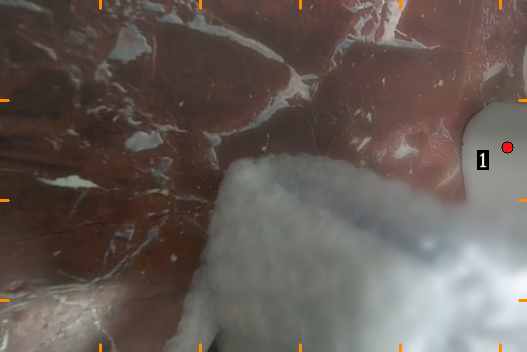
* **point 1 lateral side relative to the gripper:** right
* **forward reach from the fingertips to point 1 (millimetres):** 125
